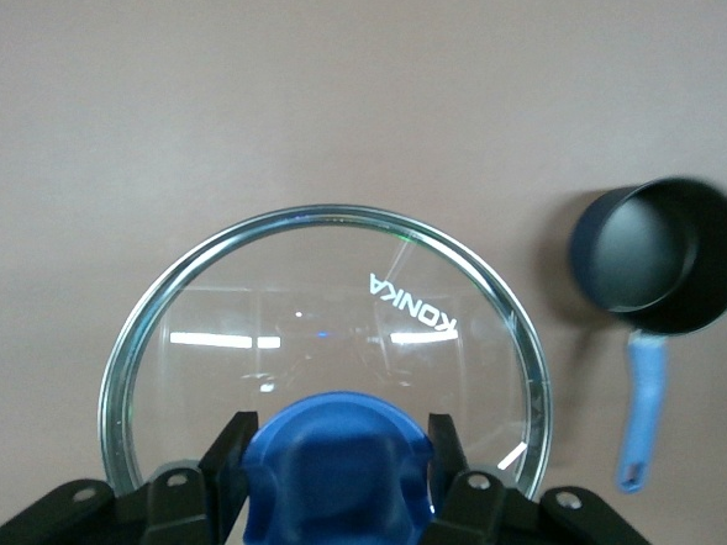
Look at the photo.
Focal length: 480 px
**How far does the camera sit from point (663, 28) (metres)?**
0.544 m

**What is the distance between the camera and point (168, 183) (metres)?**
0.567 m

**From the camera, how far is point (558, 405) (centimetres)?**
59.7 cm

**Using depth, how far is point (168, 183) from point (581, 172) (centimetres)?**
49.0 cm

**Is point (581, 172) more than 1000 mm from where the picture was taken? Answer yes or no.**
no

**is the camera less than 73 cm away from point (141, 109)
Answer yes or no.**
yes

